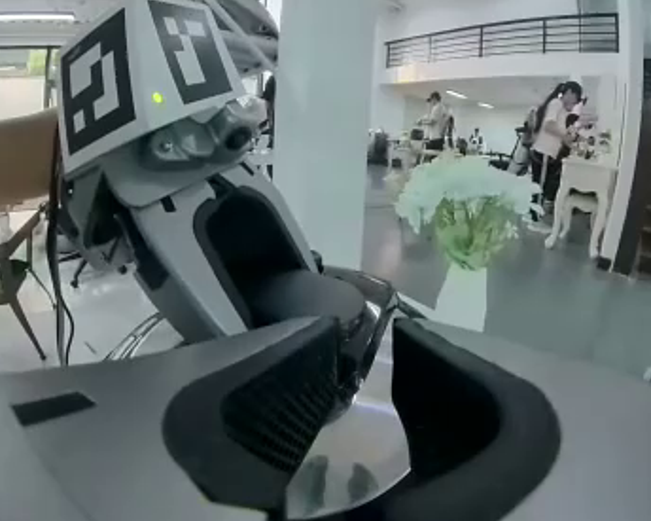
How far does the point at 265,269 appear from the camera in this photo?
0.641ft

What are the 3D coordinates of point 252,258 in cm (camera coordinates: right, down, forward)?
(-5.0, 0.0, 19.9)

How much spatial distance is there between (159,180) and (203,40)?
77 millimetres

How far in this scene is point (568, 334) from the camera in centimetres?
120.5

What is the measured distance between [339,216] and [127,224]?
2.849ft

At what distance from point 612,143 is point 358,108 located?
2575mm

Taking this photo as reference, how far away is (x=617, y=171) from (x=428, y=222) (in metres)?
2.31

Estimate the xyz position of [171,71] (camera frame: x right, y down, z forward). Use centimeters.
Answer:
(-6.9, -7.5, 9.8)

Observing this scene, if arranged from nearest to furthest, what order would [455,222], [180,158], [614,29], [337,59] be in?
[180,158], [455,222], [337,59], [614,29]

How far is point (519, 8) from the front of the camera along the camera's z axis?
3.62 m

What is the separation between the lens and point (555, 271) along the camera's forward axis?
172.0 cm

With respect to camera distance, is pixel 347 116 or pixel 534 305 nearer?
pixel 347 116

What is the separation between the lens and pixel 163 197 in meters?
0.12

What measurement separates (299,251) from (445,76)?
23.456 feet

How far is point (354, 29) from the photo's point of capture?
2.297 ft

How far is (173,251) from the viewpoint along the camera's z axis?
121 mm

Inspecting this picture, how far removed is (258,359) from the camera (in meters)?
0.08

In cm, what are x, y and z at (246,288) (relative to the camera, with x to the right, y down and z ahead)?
(-4.7, 1.8, 17.5)

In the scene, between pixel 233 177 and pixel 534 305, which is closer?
pixel 233 177

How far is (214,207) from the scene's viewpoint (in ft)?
0.49

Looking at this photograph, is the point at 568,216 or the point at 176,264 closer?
the point at 176,264

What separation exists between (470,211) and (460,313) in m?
0.15

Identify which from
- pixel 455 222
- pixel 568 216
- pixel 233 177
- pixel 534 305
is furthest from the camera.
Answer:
pixel 568 216
